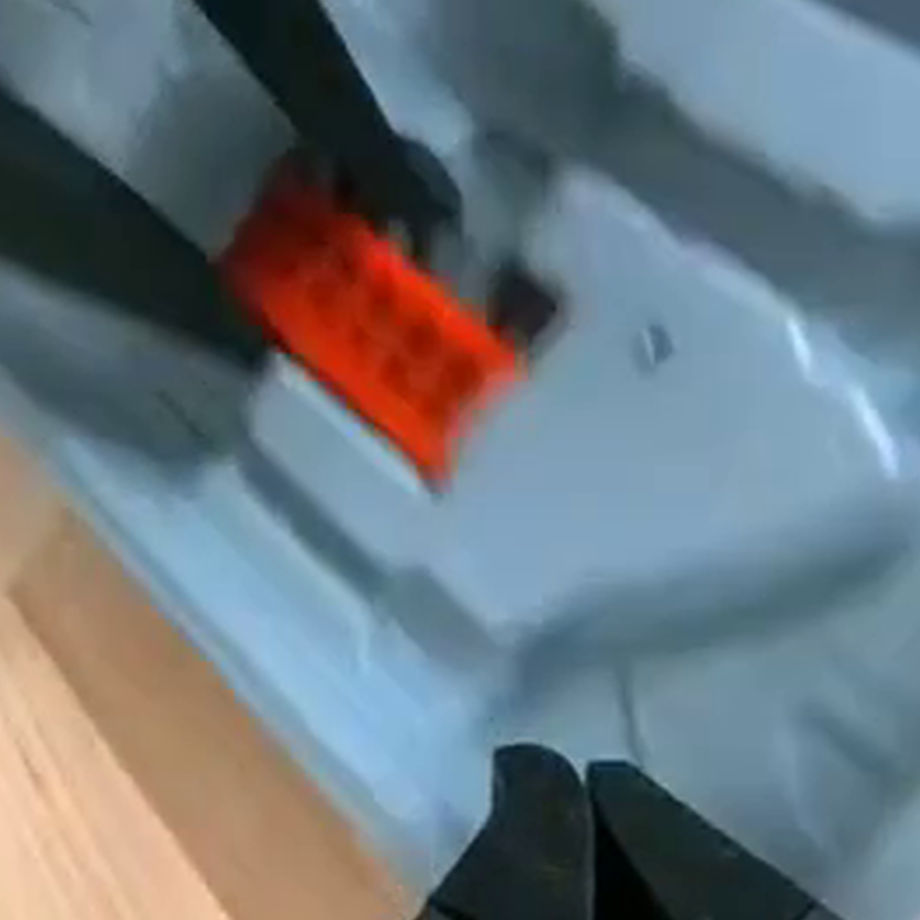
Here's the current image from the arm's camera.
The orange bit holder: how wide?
The breadth of the orange bit holder is about 2.0 cm.
